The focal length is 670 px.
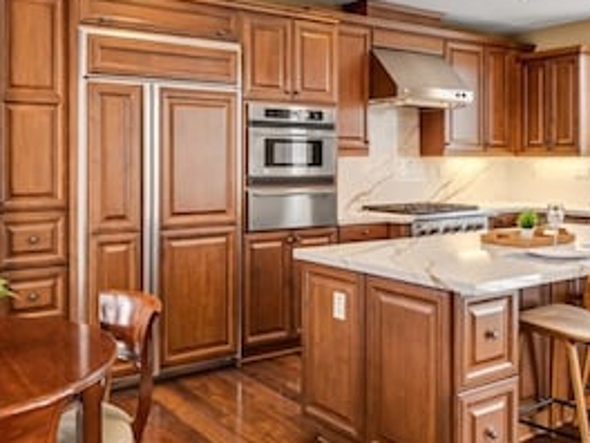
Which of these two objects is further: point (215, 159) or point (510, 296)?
point (215, 159)

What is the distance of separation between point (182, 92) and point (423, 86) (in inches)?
81.1

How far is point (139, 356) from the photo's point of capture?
7.80 ft

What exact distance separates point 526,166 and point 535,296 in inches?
146

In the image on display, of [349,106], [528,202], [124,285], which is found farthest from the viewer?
[528,202]

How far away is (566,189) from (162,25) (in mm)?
4282

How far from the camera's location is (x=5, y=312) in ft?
11.7

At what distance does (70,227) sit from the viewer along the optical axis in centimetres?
378

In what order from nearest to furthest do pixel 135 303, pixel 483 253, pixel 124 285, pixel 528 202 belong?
1. pixel 135 303
2. pixel 483 253
3. pixel 124 285
4. pixel 528 202

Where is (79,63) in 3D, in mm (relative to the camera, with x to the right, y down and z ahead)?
(-1246, -912, 3714)

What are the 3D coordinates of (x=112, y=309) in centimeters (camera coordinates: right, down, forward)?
(-70, 33, 255)

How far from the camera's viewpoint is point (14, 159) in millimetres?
3618

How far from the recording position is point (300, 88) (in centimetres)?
475

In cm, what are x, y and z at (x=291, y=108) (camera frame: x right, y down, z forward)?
(-3, -81, 470)

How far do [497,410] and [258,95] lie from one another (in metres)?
2.60

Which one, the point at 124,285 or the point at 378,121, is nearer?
the point at 124,285

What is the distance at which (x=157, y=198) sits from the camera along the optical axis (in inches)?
160

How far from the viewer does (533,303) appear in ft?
11.0

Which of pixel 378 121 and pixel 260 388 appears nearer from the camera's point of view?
pixel 260 388

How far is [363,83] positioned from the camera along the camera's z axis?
5.23 meters

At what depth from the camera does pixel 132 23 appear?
389cm

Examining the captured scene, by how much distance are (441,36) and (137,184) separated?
3.15 meters

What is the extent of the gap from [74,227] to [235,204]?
1086mm
